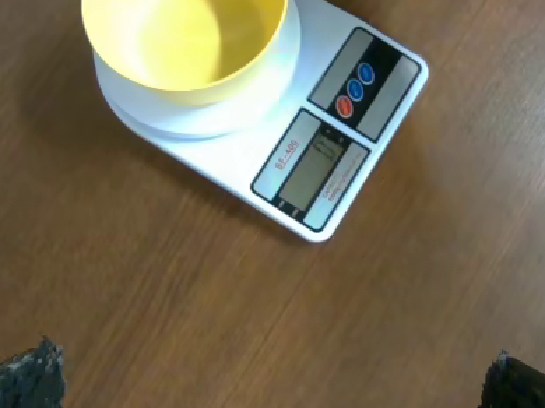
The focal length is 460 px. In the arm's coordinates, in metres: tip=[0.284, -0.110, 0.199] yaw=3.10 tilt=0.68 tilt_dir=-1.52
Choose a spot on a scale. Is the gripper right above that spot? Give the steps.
Scale: pixel (338, 136)
Spot straight below the gripper: (301, 337)
Error right in the image ≈ 0.026 m
Error up in the image ≈ 0.132 m
Image right, in the arm's axes = (cos(yaw), sin(yaw)) = (cos(3.10), sin(3.10)) = (-0.999, 0.042)
Image up, in the arm's axes = (-sin(yaw), cos(yaw)) = (-0.042, -0.999)
Move = error right * image right + error up * image up = 0.026 * (-0.999, 0.042) + 0.132 * (-0.042, -0.999) = (-0.032, -0.131) m
New position = tip + move = (0.284, -0.110) + (-0.032, -0.131) = (0.252, -0.241) m
Length of the move = sqrt((-0.032)^2 + (-0.131)^2) = 0.135 m
Lined up (within 0.02 m)? 0.135 >= 0.02, so no
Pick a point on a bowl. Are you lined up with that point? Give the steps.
Bowl: pixel (186, 24)
Spot straight below the gripper: (301, 337)
Error right in the image ≈ -0.075 m
Error up in the image ≈ 0.201 m
Image right, in the arm's axes = (cos(yaw), sin(yaw)) = (cos(3.10), sin(3.10)) = (-0.999, 0.042)
Image up, in the arm's axes = (-sin(yaw), cos(yaw)) = (-0.042, -0.999)
Move = error right * image right + error up * image up = -0.075 * (-0.999, 0.042) + 0.201 * (-0.042, -0.999) = (0.066, -0.204) m
New position = tip + move = (0.284, -0.110) + (0.066, -0.204) = (0.350, -0.314) m
Length of the move = sqrt(0.066^2 + (-0.204)^2) = 0.214 m
Lined up (within 0.02 m)? 0.214 >= 0.02, so no
